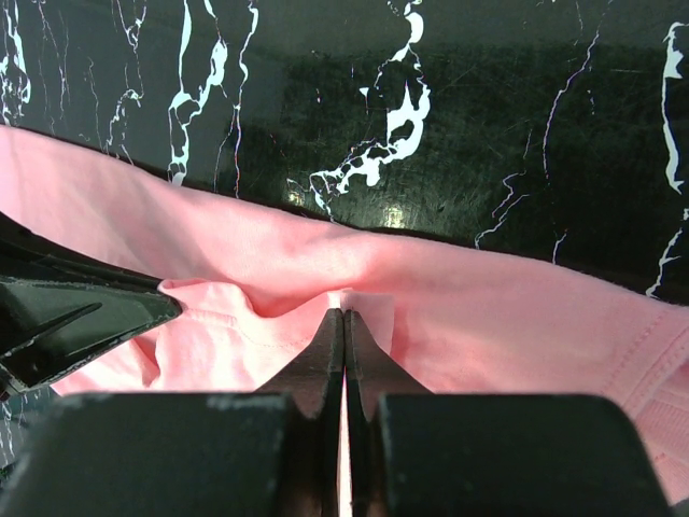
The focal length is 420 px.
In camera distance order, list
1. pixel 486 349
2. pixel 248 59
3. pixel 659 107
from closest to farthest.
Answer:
pixel 659 107 < pixel 486 349 < pixel 248 59

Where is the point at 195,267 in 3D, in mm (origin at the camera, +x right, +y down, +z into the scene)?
(-84, 3, 230)

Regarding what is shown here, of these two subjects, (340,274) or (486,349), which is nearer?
(486,349)

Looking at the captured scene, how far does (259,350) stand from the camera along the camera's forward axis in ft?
0.669

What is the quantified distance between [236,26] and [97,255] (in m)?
0.189

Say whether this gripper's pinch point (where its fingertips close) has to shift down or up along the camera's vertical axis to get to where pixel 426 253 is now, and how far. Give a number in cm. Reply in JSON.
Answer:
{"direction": "up", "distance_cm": 2.3}

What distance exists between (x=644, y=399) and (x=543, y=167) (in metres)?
0.073

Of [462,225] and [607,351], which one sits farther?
[462,225]

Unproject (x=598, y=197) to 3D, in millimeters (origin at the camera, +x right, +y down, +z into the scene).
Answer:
(76, -20, 127)

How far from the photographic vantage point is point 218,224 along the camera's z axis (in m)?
0.209

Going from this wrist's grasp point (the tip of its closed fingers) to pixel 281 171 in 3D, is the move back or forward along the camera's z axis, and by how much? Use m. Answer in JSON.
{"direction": "forward", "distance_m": 0.044}

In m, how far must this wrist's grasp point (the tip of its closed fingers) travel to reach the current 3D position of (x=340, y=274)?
0.027

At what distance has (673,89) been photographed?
0.113 metres

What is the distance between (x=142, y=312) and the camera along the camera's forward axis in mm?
209

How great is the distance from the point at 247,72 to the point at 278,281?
9.7 cm

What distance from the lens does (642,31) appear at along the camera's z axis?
0.374 ft

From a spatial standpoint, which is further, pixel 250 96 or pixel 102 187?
pixel 102 187

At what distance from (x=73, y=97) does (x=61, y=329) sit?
16.8cm

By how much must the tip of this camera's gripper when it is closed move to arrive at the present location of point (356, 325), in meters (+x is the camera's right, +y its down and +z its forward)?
(0.004, -0.001, -0.024)

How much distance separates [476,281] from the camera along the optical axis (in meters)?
0.144

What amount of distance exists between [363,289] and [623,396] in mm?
92

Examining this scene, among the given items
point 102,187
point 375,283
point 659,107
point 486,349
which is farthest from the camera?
point 102,187

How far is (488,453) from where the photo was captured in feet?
0.102

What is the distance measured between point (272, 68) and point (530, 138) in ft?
0.374

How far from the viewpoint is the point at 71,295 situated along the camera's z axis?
19.7 centimetres

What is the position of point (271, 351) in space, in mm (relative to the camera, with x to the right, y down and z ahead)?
(-36, 42, 199)

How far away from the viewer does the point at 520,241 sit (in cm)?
14.2
